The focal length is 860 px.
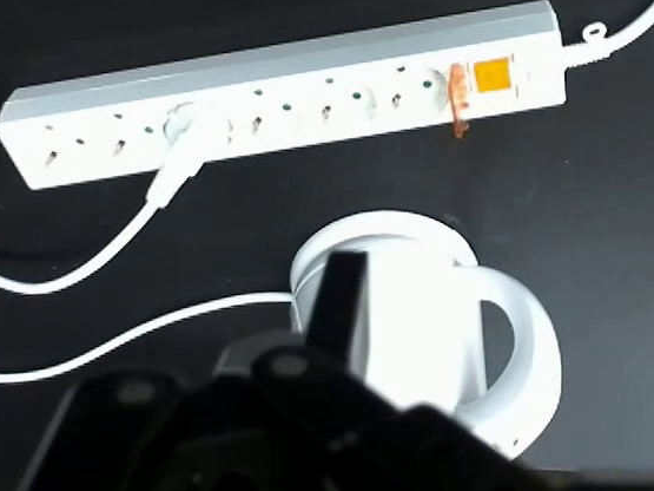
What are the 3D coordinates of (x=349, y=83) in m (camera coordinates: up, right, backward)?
(0.093, 0.013, -0.495)

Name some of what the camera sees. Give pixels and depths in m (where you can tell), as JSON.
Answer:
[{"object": "white kettle", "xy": [414, 308], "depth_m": 0.536}, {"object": "extension cable", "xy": [303, 107]}, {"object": "white plug", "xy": [180, 163], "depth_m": 0.501}]

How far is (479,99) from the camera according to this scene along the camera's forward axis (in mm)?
484

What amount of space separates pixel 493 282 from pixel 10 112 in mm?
307

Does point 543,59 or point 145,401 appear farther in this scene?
point 543,59

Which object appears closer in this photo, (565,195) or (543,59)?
(543,59)

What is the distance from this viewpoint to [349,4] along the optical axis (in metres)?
0.49

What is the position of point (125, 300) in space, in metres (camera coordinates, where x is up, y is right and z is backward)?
(-0.039, -0.144, -0.660)

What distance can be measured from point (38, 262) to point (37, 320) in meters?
0.06

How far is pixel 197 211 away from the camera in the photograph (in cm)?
59.8

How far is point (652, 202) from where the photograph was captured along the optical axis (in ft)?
1.90

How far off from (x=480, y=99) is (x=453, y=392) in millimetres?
169

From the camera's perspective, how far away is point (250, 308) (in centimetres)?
66.2

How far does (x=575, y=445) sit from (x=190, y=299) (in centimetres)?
37.9

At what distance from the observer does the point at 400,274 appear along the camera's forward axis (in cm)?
55.5

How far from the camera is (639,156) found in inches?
21.78

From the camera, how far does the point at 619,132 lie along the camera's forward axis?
1.773 ft

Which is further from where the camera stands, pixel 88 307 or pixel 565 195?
pixel 88 307
